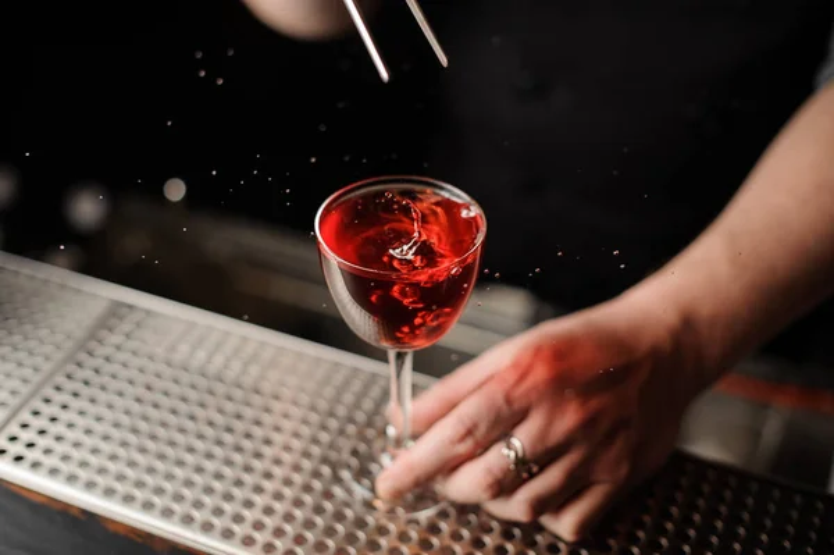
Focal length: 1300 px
the stemmed cocktail glass length (centimeters): 14
estimated depth of the stemmed cocktail glass (centimeters): 54
the stemmed cocktail glass width, estimated (centimeters): 6
